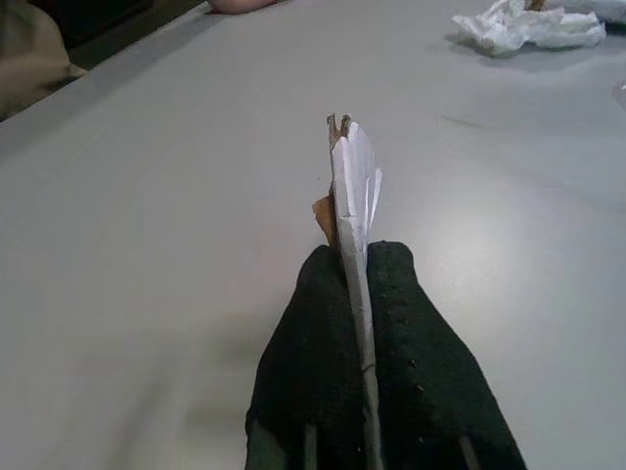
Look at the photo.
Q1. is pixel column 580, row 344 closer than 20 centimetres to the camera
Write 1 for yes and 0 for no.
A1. 1

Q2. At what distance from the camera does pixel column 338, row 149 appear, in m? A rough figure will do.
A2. It's about 0.09 metres away.

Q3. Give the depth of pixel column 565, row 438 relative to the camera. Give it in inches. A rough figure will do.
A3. The camera is 5 inches from pixel column 565, row 438.

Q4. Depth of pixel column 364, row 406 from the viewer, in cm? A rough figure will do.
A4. I'd estimate 7 centimetres.

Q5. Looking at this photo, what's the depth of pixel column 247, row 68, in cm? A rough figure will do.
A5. 38 centimetres or so.

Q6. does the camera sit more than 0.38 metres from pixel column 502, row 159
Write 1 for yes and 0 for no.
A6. 0

